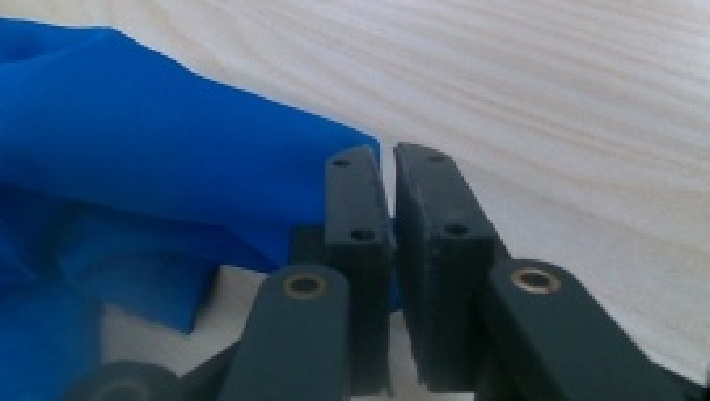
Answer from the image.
[request] Looking at this photo, what's the depth of the spot at pixel [514, 116]? No need to be exact.
[reply] 17 cm
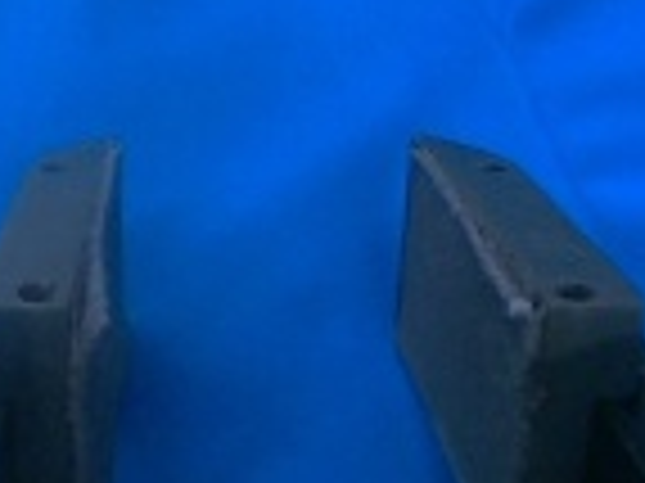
[request] Looking at this photo, what's the depth of the spot at pixel [498, 24]? No need to be exact.
[reply] 13 cm
